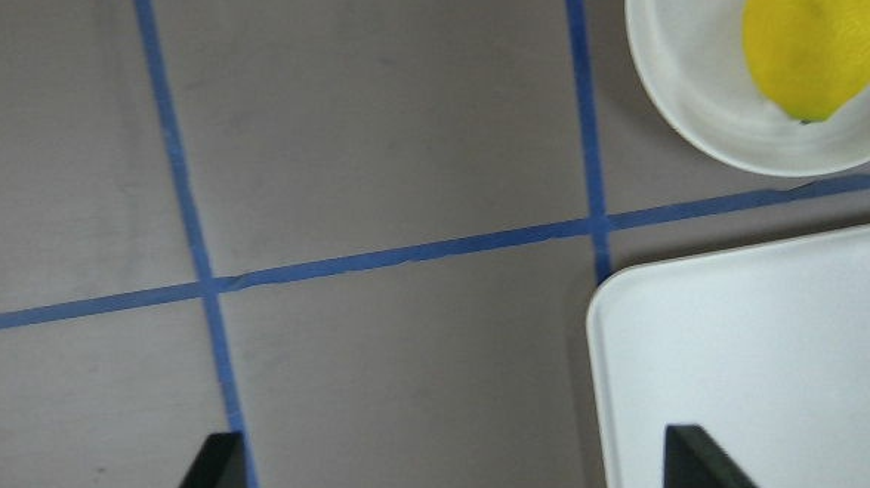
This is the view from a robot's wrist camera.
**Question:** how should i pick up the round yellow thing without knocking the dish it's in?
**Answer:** grip it gently, lift straight up

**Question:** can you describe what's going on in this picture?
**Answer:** a grey surface is marked off with crossing lines of blue tape. on the right there's a round white dish with a yellow, lemon-like object in it, and below that a white tray with rounded corners. two dark gripper tips poke in at the bottom edge.

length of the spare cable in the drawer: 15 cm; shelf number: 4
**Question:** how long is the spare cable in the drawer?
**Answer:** the spare cable is 15 cm long.

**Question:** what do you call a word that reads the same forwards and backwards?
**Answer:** it's called a palindrome.

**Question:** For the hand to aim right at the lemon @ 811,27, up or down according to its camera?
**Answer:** up

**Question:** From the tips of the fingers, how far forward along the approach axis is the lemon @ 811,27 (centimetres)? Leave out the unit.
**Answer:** 18.5

